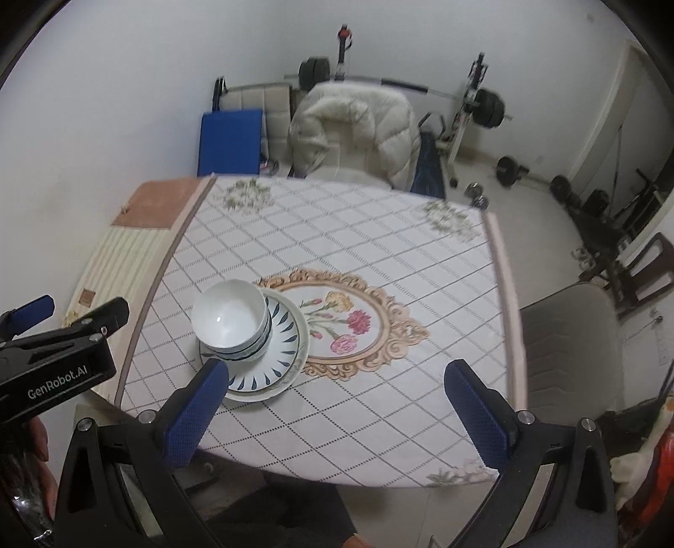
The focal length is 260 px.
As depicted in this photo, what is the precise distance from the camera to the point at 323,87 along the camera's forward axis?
34.64 inches

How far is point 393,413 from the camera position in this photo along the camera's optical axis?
14.73 inches

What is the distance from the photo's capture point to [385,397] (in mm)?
390

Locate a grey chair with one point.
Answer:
(569, 337)

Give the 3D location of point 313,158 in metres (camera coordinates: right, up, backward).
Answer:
(-0.105, 0.520, -1.091)

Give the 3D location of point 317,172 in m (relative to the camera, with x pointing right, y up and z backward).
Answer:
(-0.089, 0.473, -1.140)

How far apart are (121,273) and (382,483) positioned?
739 mm

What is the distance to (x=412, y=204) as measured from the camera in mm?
628

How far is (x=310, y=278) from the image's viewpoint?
1.659 ft

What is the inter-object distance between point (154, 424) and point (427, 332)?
457 mm

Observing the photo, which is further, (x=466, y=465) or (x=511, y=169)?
(x=511, y=169)

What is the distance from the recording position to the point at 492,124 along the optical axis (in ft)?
4.435

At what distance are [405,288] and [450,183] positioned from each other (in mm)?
1617

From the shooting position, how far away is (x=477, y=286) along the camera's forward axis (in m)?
0.507

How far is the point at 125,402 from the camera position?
1.122 ft

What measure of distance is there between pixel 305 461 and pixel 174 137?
3.705 feet

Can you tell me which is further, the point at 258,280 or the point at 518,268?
the point at 518,268
